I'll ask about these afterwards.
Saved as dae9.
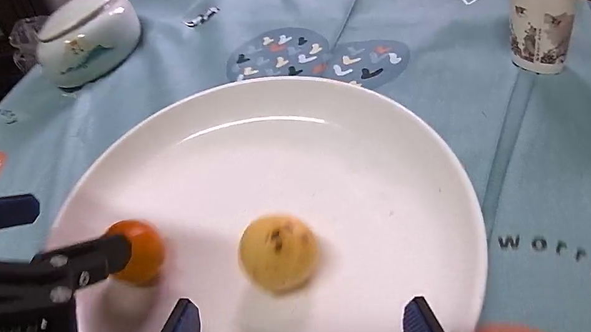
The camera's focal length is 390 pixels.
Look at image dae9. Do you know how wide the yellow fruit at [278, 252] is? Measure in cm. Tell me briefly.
About 4.0 centimeters across.
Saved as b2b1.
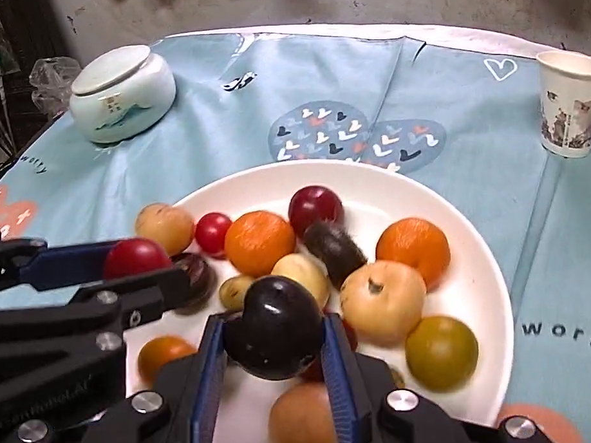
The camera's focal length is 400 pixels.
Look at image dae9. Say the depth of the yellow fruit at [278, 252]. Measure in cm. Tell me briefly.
I'd say 18.1 centimeters.
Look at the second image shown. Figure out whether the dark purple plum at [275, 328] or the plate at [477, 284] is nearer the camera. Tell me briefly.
The dark purple plum, it seems.
